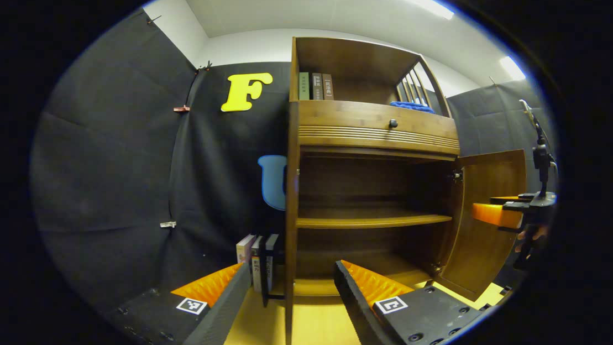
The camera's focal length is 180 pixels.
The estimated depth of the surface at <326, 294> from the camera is 45.8 cm.
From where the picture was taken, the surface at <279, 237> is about 72.1 cm away.
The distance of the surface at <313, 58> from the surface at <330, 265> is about 110.4 cm.
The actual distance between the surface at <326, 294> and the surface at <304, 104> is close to 68.4 cm.
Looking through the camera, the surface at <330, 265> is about 70.0 cm away.
